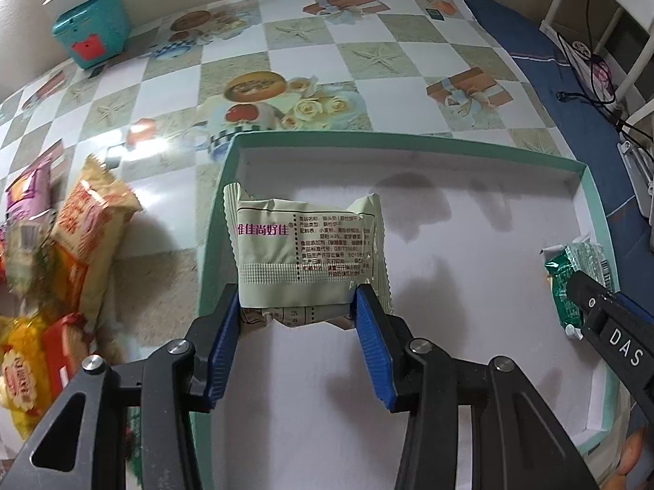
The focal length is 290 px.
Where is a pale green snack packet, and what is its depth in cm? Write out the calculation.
Location: (307, 251)
Endpoints: (306, 324), (308, 203)
Span in the image = sqrt((308 - 306)**2 + (324 - 203)**2) = 121 px
Real span ~ 4.8 cm
Depth = focal length * real span / span in the image = 290 * 4.8 / 121 = 11.5 cm
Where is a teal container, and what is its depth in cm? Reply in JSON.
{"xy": [92, 27], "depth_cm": 22.1}
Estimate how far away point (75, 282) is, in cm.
14.3
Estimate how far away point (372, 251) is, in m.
0.120
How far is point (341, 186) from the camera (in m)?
0.181
